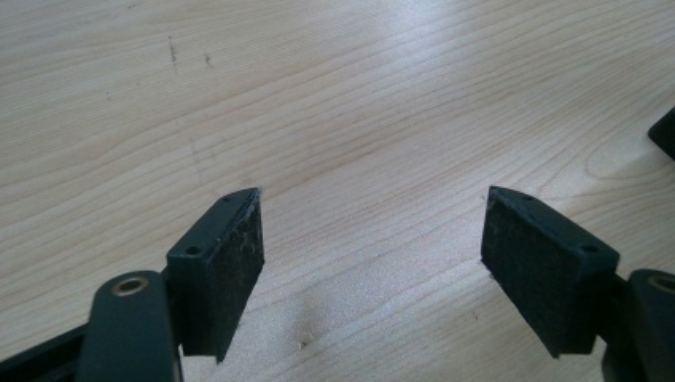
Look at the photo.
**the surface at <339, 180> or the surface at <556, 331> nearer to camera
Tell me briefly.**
The surface at <556, 331>, it seems.

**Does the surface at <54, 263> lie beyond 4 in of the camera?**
Yes

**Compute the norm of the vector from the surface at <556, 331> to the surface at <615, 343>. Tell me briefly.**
About 0.4 in, straight-line.

